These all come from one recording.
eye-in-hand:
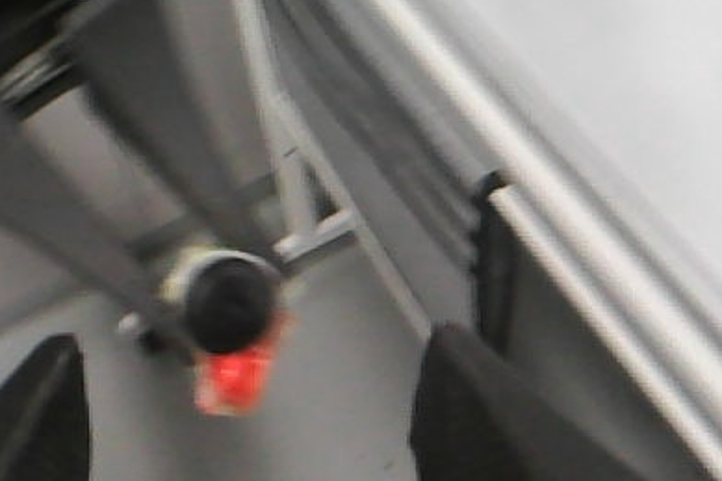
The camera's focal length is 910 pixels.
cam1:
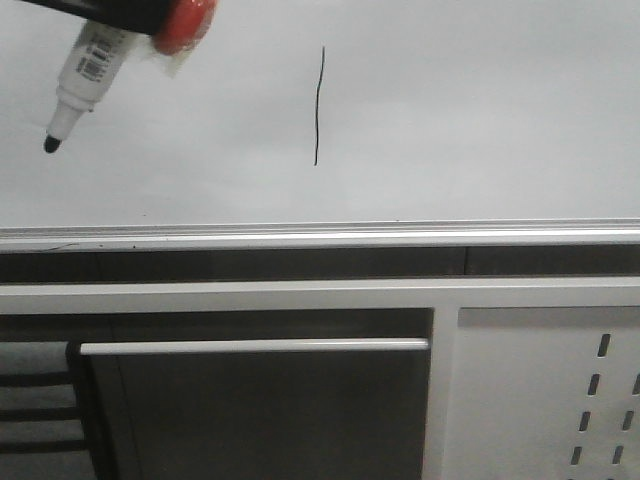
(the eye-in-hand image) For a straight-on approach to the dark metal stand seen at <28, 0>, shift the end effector 5 cm to the left and 3 cm up.
